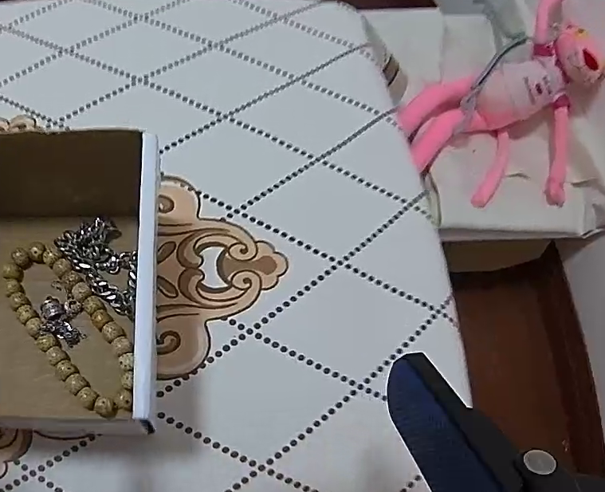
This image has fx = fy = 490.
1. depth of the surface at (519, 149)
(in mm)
It's roughly 727 millimeters from the lens.
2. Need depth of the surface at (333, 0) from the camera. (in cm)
The surface at (333, 0) sits about 111.7 centimeters away.
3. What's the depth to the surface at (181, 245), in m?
0.254 meters, roughly.
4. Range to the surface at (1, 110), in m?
Looks like 0.264 meters.
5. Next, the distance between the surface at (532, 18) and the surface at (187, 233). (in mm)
Somewhere around 756 millimeters.
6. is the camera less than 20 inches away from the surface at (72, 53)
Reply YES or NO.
YES
